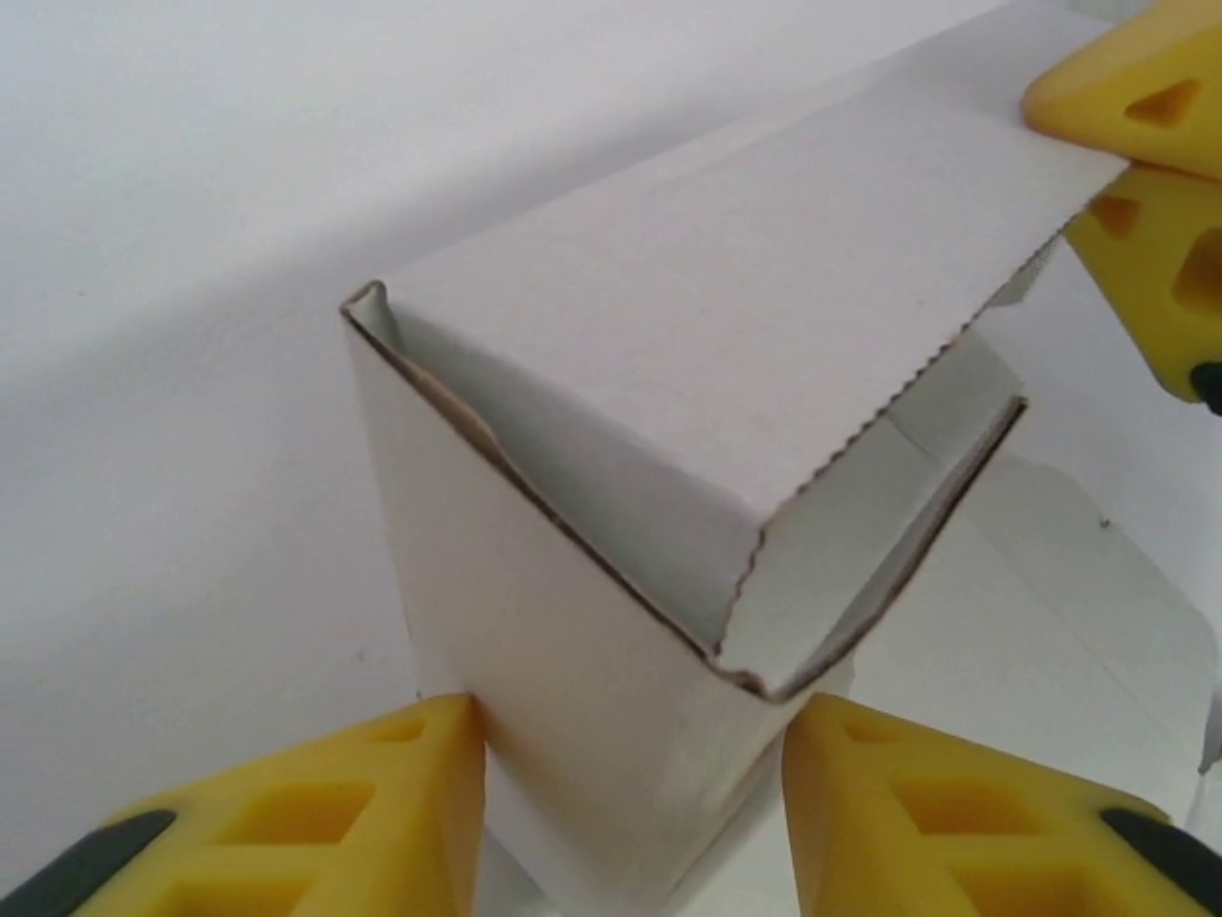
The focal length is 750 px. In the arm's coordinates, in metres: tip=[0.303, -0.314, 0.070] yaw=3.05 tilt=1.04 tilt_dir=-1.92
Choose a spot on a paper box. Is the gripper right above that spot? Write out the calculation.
Paper box: at (663, 488)
Spot straight below the gripper: (505, 785)
Gap right in the image ≈ -0.019 m, ignoring height (the point only appears right of the landing spot because of the viewpoint)
Gap up in the image ≈ 0.006 m
Image right, in the arm's axes = (cos(yaw), sin(yaw)) = (cos(3.05), sin(3.05)) = (-0.996, 0.091)
Image up, in the arm's axes = (-sin(yaw), cos(yaw)) = (-0.091, -0.996)
Move = gap right · image right + gap up · image up = -0.019 · (-0.996, 0.091) + 0.006 · (-0.091, -0.996) = (0.018, -0.008) m
New position = tip + move = (0.303, -0.314) + (0.018, -0.008) = (0.321, -0.322) m
Distance to move = √(0.018² + (-0.008)²) = 0.01970 m
Lined up (within 0.02 m)? 0.01970 < 0.02, so yes
